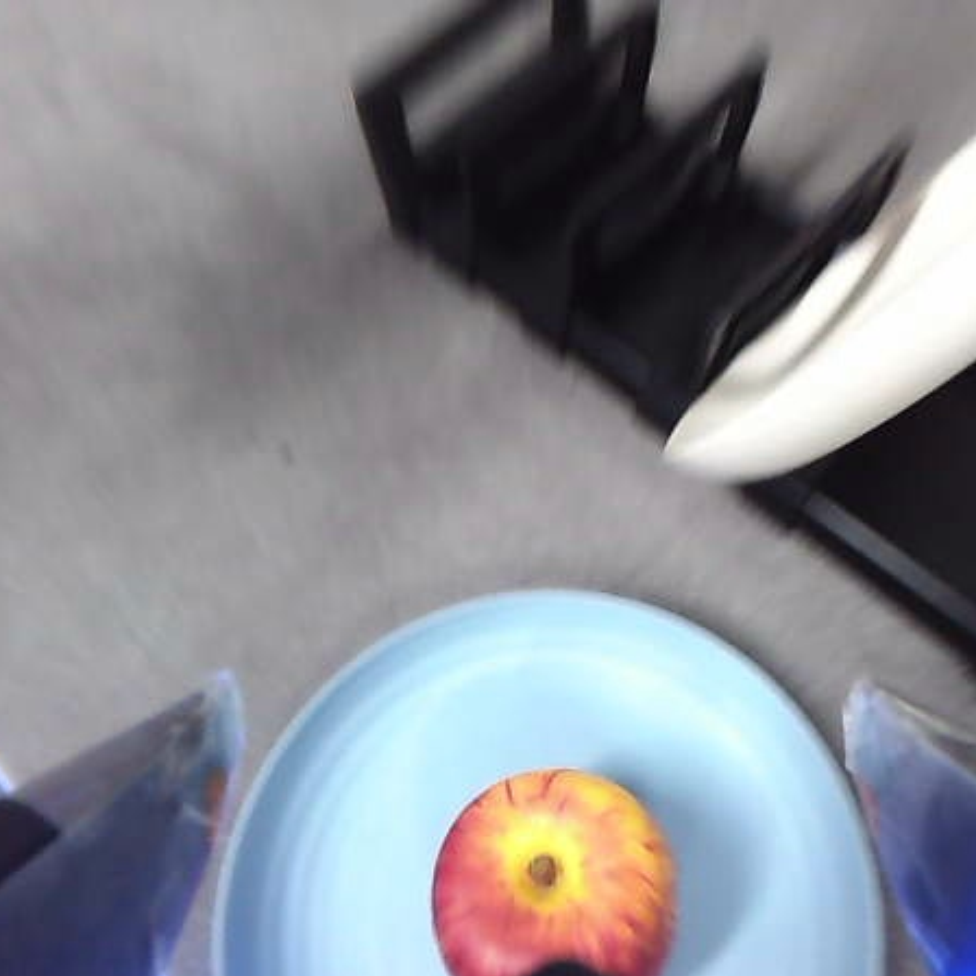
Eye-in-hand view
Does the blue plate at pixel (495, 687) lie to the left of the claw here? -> Yes.
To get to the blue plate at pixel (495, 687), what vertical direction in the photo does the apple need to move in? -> Up.
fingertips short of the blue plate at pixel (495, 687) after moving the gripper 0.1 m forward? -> Yes.
